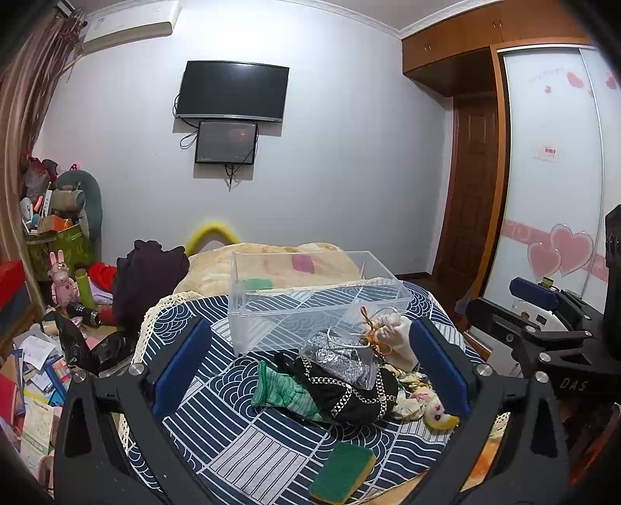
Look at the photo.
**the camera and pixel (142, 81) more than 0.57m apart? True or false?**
true

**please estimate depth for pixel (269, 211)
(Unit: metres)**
1.7m

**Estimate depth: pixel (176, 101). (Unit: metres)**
1.2m

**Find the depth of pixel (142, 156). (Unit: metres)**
1.2m

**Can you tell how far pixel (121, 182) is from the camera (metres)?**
1.2m

